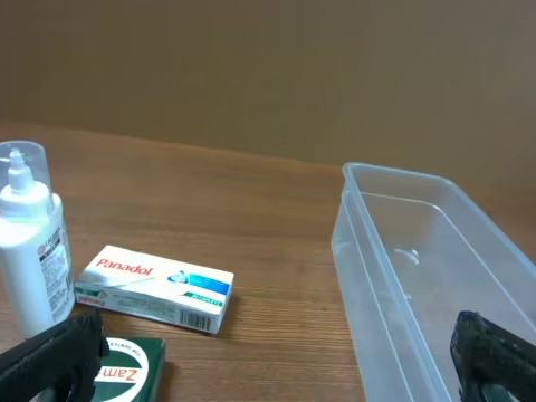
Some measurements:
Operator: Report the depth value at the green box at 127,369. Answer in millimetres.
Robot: 227 millimetres from the camera.
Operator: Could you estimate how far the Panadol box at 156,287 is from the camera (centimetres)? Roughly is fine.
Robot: 29 centimetres from the camera.
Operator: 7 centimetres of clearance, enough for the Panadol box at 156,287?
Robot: Yep.
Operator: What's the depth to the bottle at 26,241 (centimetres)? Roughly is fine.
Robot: Maybe 22 centimetres.
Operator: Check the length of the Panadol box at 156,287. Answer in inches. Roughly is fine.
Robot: About 5 inches, I think.
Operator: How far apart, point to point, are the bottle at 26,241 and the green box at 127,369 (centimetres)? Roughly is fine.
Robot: Roughly 10 centimetres in a straight line.
